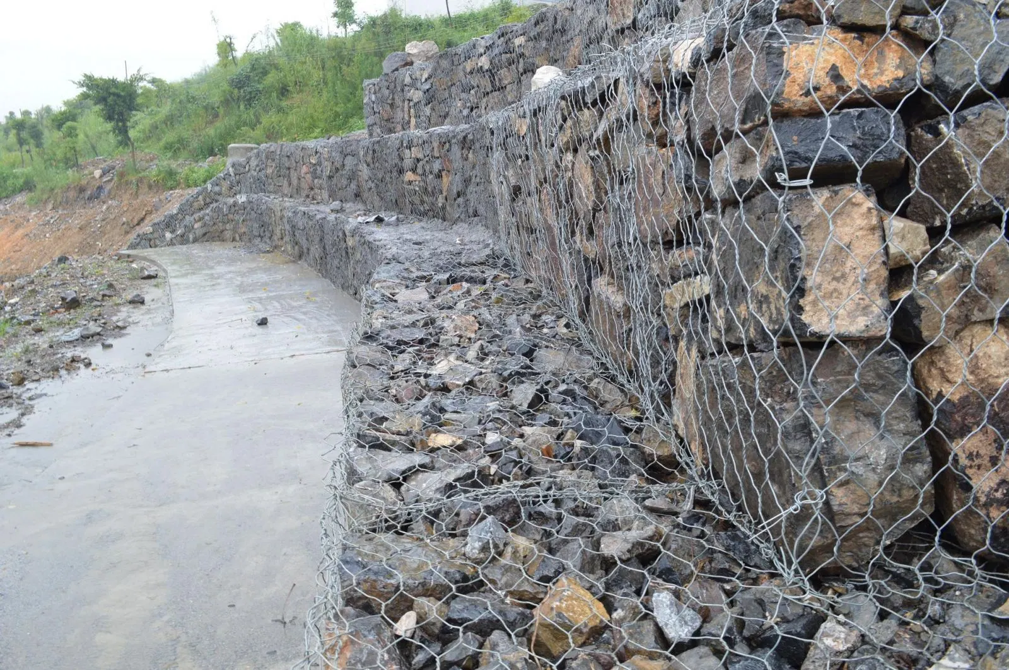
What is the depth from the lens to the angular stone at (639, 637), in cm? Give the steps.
Edge pixels: (614, 640), (664, 640)
Real size parallel to the image plane ≈ 9.4 cm
Size in the image = 664 - 614 = 50 px
Focal length ≈ 740 px
Depth = focal length * real size / size in the image = 740 * 9.4 / 50 = 139.1 cm
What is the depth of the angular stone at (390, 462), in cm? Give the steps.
Edge pixels: (347, 463), (432, 465)
Real size parallel to the image plane ≈ 24.7 cm
Size in the image = sqrt((432 - 347)^2 + (465 - 463)^2) = 85 px
Depth = focal length * real size / size in the image = 740 * 24.7 / 85 = 215.0 cm
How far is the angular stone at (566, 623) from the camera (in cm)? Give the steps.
Edge pixels: (589, 592), (534, 653)
Real size parallel to the image plane ≈ 16.0 cm
Size in the image = sqrt((589 - 534)^2 + (653 - 592)^2) = 82 px
Depth = focal length * real size / size in the image = 740 * 16.0 / 82 = 144.4 cm
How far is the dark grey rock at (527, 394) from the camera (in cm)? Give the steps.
Edge pixels: (509, 396), (544, 396)
Real size parallel to the image plane ≈ 12.1 cm
Size in the image = 544 - 509 = 35 px
Depth = focal length * real size / size in the image = 740 * 12.1 / 35 = 255.8 cm
